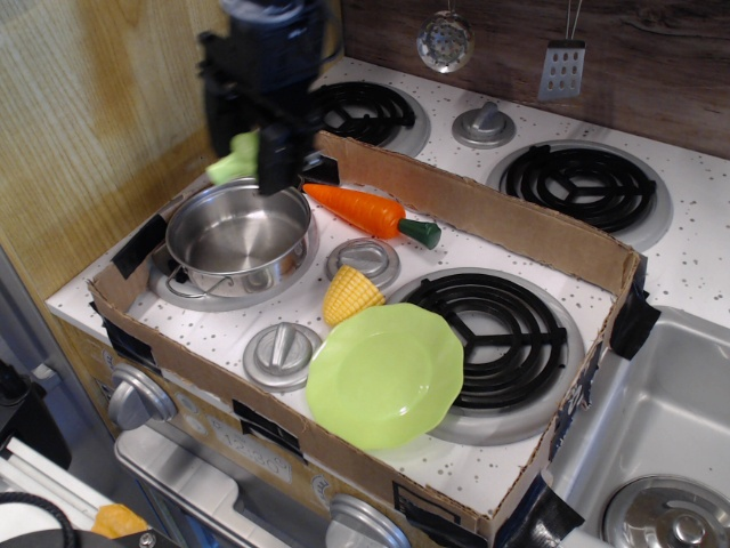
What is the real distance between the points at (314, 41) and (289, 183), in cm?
8.7
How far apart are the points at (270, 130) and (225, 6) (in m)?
0.067
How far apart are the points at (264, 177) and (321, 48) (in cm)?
7.9
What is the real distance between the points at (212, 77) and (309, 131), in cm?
8.1
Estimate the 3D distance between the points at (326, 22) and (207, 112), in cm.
9.4
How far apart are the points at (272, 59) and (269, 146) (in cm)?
4.6
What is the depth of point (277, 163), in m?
0.386
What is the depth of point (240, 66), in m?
0.371
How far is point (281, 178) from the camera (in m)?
0.414
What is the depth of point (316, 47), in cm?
37.7
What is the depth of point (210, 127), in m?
0.421
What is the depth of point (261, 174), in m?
0.400
